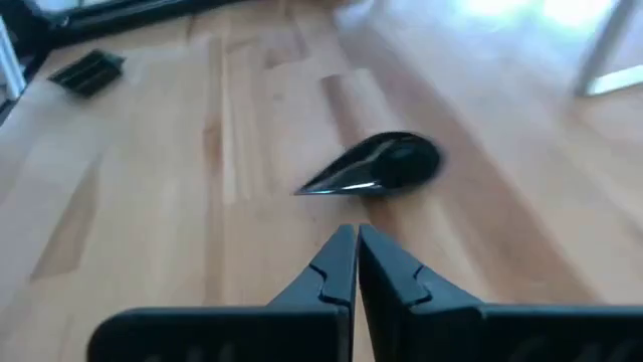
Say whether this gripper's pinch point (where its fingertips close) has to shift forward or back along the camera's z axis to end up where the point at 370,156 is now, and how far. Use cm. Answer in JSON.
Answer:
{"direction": "forward", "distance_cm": 8.7}

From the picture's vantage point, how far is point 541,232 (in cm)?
17.1

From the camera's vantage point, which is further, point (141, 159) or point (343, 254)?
point (141, 159)

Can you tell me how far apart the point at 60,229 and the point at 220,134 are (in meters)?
0.13

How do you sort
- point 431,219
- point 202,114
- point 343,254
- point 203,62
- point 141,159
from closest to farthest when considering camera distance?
point 343,254 < point 431,219 < point 141,159 < point 202,114 < point 203,62

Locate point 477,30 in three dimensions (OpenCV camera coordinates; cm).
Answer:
(13.9, -14.1, 30.1)

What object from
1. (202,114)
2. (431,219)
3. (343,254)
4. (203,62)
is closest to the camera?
(343,254)

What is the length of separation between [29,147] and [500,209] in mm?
388

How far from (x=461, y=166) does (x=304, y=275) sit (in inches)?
6.54

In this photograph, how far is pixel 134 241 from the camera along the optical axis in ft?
0.69

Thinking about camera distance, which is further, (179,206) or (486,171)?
(179,206)

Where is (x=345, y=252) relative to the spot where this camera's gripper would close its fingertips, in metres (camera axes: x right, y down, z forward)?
(-0.006, -0.001, -0.027)

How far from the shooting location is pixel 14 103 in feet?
1.15

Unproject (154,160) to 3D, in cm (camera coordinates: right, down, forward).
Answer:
(-13.7, -1.7, 25.6)

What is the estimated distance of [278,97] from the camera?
284 millimetres

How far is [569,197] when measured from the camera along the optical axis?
0.18 meters

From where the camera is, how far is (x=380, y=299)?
2.96 inches

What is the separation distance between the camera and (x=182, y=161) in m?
0.25

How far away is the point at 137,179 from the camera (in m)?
0.25

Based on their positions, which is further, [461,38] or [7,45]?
[7,45]

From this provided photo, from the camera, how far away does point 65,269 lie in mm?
203

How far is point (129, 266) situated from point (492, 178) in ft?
0.75

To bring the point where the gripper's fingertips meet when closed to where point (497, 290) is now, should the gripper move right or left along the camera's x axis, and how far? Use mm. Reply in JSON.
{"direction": "right", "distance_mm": 72}

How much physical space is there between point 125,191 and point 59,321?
91 millimetres

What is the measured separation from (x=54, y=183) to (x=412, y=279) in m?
0.30

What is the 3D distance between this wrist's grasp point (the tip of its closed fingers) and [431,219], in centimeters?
9.1

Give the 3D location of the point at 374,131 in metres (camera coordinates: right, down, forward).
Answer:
(0.034, -0.037, 0.239)
